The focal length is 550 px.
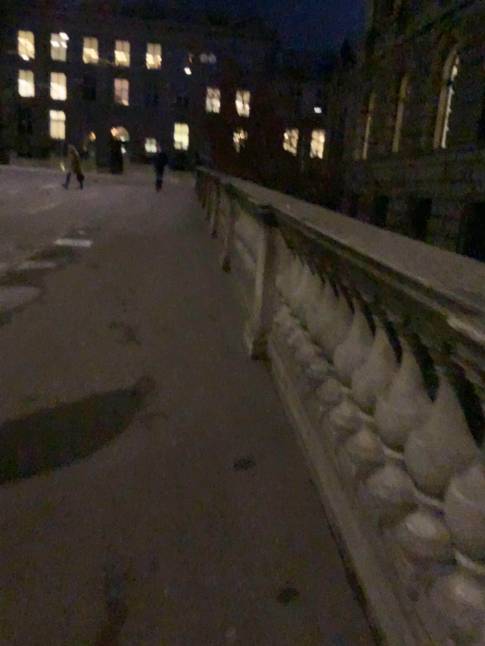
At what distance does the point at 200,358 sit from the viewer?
377 centimetres

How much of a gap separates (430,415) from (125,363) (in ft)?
7.98

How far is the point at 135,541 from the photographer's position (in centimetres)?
194

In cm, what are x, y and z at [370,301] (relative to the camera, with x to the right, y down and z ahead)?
(43, -7, 187)

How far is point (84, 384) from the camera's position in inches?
128

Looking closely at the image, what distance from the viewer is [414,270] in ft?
4.38

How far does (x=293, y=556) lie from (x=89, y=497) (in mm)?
827

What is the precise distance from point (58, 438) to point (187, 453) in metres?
0.62

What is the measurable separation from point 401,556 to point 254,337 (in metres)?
2.37

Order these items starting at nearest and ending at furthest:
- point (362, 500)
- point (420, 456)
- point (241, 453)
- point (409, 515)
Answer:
point (420, 456) → point (409, 515) → point (362, 500) → point (241, 453)

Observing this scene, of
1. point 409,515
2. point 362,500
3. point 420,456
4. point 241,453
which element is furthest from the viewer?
point 241,453

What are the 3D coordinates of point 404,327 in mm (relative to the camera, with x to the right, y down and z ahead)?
(473, 13, 1618)

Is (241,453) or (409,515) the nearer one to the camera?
(409,515)

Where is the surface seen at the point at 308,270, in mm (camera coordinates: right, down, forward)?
(357, -281, 2974)

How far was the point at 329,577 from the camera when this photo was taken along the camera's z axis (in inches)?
70.8

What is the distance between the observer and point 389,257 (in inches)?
58.1

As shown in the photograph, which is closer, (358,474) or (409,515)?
(409,515)

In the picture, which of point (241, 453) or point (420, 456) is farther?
point (241, 453)

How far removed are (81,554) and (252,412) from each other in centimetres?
131

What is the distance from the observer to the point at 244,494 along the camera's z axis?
2254 mm

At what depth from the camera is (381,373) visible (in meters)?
1.87

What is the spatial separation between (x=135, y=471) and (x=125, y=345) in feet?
5.45

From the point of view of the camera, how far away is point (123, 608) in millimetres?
1637
